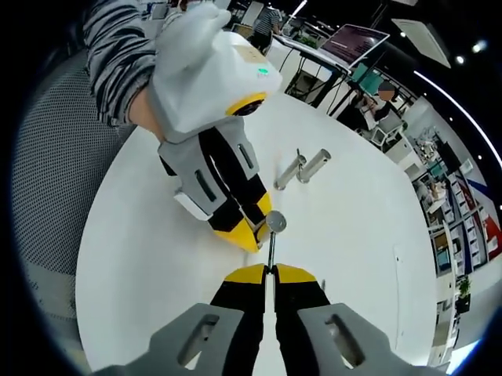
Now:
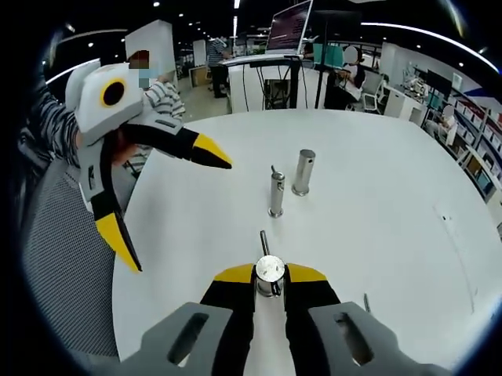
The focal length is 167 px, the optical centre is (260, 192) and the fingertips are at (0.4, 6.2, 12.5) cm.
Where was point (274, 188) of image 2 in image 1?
[293, 167]
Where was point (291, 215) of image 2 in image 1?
[290, 193]
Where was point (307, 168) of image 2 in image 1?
[318, 164]
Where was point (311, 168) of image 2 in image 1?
[322, 166]
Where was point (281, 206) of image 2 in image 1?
[286, 183]
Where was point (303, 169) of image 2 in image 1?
[316, 163]
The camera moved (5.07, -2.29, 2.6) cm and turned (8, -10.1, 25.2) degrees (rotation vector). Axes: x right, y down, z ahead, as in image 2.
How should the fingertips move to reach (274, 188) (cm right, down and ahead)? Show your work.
Same point in image 1: (293, 167)
Lens distortion: small
With the camera's turn undone = (293, 167) rotated by (-8, 10.1, -25.2) degrees = (314, 171)
Disparity in x = 314 - 274 = 40 px
Pixels from centre = 314 - 260 = 54 px
Depth = (focal length × move right - pixels from centre × move ahead) / disparity = (167 × 5.07 - 54 × 2.6) / 40 = (846.69 - 140.4) / 40 = 706.29 / 40 = 17.7 cm
Right of the camera = (x - centre x) × depth / focal length = (274 - 260) × 17.7 / 167 = 1.5 cm
Down from the camera = (y - centre y) × depth / focal length = (188 - 192) × 17.7 / 167 = -0.4 cm
Offset = (right, down, depth) - fingertips = (1.5, -0.4, 17.7) - (0.4, 6.2, 12.5) = (1.1, -6.6, 5.2) cm
Between the fingers? no
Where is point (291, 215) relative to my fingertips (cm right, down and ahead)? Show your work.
Same point in image 1: (290, 193)
Lens distortion: small
With the camera's turn undone = (290, 193) rotated by (-8, 10.1, -25.2) degrees = (324, 196)
Disparity in x = 324 - 291 = 33 px
Pixels from centre = 324 - 260 = 64 px
Depth = (focal length × move right - pixels from centre × move ahead) / disparity = (167 × 5.07 - 64 × 2.6) / 33 = (846.69 - 166.4) / 33 = 680.29 / 33 = 20.6 cm
Right of the camera = (x - centre x) × depth / focal length = (291 - 260) × 20.6 / 167 = 3.8 cm
Down from the camera = (y - centre y) × depth / focal length = (215 - 192) × 20.6 / 167 = 2.8 cm
Offset = (right, down, depth) - fingertips = (3.8, 2.8, 20.6) - (0.4, 6.2, 12.5) = (3.4, -3.4, 8.1) cm
Between the fingers? no
